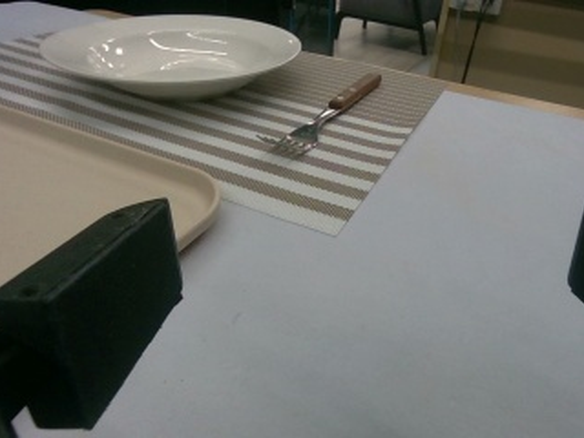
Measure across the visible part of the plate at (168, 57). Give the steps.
Actual size ~ 18.6 cm
Edge pixels: (44, 57), (292, 57)
Apparent size = 292 - 44 = 248 px
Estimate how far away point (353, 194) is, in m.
0.243
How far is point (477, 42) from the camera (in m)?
1.417
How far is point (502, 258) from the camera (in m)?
0.205
